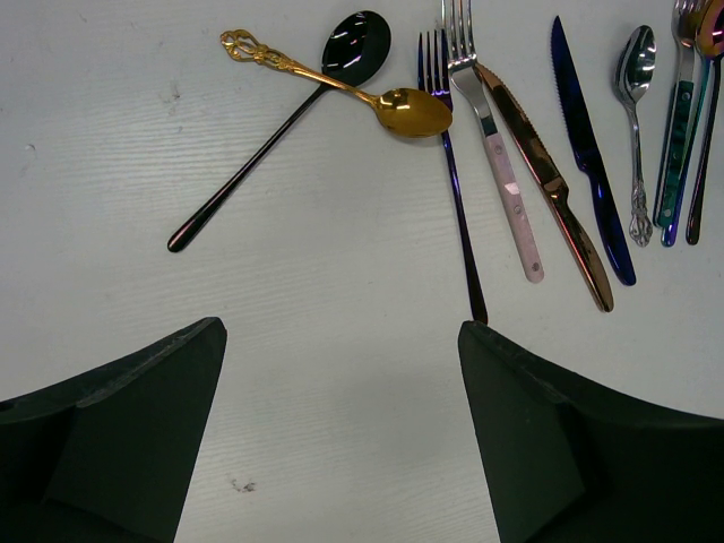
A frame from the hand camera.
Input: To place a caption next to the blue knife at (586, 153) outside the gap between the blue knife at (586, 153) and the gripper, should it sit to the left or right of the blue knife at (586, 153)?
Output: right
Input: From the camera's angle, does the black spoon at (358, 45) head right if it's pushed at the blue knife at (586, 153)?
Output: yes
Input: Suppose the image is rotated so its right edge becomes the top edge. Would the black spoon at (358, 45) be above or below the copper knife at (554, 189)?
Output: below
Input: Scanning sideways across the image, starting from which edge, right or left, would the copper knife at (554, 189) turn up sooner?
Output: right
